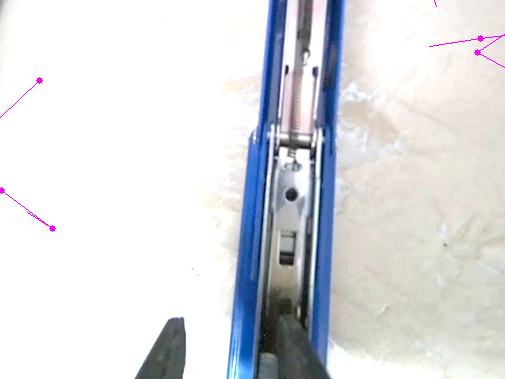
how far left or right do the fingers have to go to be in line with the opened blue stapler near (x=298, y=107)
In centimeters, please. right by 2.6 cm
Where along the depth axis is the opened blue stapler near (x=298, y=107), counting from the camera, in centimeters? 12.2 cm
